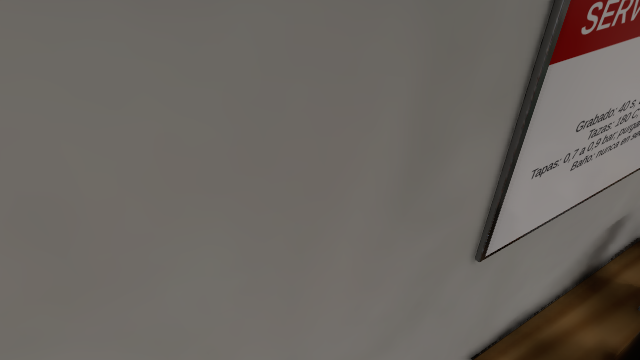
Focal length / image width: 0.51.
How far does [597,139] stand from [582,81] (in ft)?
0.43

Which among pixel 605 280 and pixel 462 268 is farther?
pixel 605 280

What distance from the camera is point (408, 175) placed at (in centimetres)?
27.8

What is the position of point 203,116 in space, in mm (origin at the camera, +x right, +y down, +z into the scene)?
(-60, -33, 172)

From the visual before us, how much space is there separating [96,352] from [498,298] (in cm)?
57.0

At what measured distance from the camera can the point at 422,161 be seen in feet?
0.91

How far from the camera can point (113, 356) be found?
223 millimetres

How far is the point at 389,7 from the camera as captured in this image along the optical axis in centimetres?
19.2

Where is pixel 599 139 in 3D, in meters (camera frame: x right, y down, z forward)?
(0.343, -0.050, 0.411)

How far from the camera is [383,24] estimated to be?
0.642ft

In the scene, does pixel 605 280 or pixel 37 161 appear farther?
pixel 605 280

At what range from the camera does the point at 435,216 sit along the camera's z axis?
332 millimetres

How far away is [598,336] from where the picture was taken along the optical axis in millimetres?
682

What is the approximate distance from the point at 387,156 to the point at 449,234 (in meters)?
0.16

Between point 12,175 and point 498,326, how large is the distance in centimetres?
75.3

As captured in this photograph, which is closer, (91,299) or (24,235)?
(24,235)

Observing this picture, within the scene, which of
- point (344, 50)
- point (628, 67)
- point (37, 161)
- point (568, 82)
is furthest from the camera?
point (628, 67)

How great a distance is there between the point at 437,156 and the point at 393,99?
0.08 meters

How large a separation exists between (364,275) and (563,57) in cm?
26.0

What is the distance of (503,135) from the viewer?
318mm

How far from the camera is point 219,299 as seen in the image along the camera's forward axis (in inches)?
9.61

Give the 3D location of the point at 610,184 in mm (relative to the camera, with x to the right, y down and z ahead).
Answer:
(450, 7, 518)

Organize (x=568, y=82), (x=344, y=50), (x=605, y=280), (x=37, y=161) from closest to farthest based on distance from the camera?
1. (x=37, y=161)
2. (x=344, y=50)
3. (x=568, y=82)
4. (x=605, y=280)
